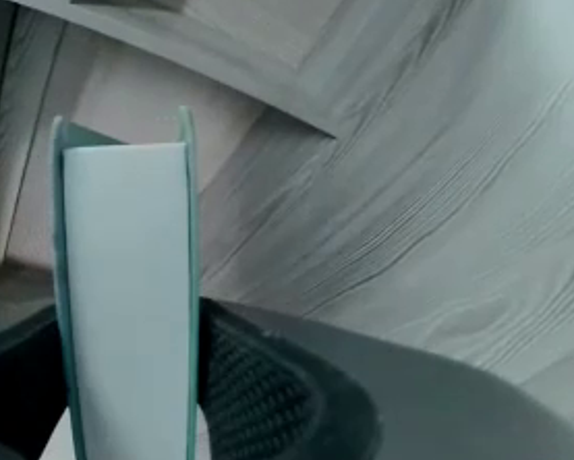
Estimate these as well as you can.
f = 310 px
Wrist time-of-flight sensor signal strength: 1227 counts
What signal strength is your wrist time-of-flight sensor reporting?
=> It is reporting a signal strength of 1227 counts.
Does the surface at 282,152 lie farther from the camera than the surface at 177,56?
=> Yes.
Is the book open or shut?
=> It's shut.
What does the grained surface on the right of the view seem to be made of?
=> It seems to be made of wood, or a material with a wood-grain finish.
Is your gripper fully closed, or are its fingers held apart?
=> Your gripper's fingers are held apart, with something between them.
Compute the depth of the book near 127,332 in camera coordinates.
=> Approximately 79 mm.
